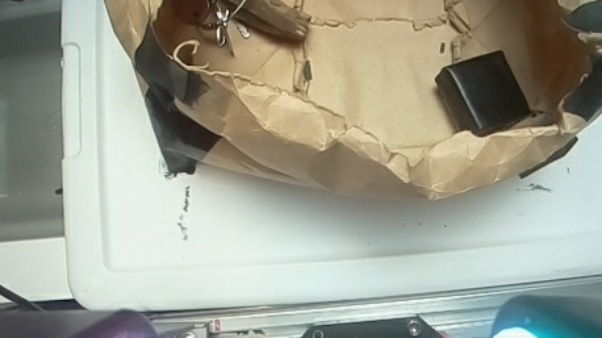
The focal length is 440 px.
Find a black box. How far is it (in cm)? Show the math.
Location: (484, 91)
Opposite edges: (447, 111), (515, 79)
Size in the image = sqrt((515 - 447)^2 + (111 - 79)^2) = 75 px
Actual size: about 4.6 cm
Depth = focal length * actual size / size in the image = 440 * 4.6 / 75 = 27.0 cm
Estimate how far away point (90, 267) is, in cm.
29.8
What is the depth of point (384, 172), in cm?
18.5
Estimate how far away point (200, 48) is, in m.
0.308
